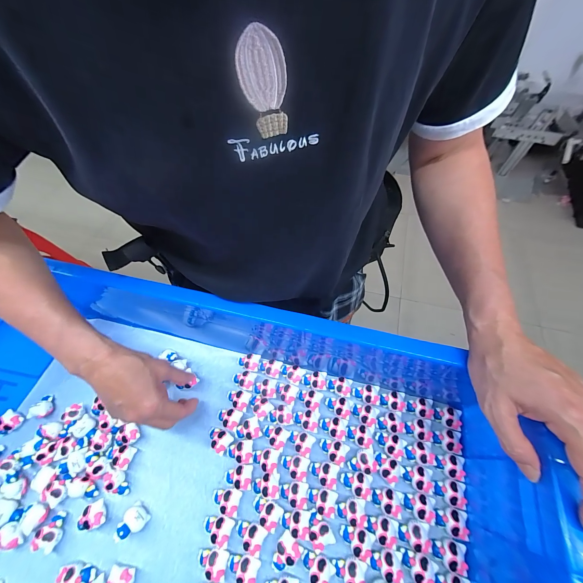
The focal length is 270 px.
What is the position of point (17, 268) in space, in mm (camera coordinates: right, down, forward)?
(-272, -23, 264)

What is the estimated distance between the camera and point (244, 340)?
421 mm

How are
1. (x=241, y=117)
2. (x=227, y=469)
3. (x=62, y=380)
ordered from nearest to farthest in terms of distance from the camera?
(x=241, y=117) < (x=227, y=469) < (x=62, y=380)

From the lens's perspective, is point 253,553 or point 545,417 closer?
point 545,417

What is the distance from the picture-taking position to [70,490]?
324 mm

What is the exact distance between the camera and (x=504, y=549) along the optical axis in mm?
262

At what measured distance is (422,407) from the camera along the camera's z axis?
1.137 feet

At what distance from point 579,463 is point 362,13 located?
306mm

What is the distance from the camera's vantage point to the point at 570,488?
20.2 centimetres

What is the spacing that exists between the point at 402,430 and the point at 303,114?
14.28 inches

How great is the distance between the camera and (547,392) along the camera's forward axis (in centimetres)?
20.1

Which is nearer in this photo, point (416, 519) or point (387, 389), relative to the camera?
point (416, 519)

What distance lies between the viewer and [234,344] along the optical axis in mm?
426

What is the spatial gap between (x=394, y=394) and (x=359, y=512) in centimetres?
13.8

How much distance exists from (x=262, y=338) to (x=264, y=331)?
0.044 feet

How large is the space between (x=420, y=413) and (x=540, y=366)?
0.557 feet

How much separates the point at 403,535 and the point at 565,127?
209.7 cm

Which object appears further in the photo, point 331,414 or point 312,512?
point 331,414

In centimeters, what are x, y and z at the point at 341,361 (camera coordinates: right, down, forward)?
(7.4, 10.2, 38.9)

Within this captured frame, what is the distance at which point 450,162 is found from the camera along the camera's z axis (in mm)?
281

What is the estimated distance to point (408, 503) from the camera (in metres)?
0.305

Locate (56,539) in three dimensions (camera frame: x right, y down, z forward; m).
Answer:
(-0.269, 0.283, 0.305)

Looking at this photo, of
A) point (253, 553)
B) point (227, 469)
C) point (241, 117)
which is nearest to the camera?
point (241, 117)
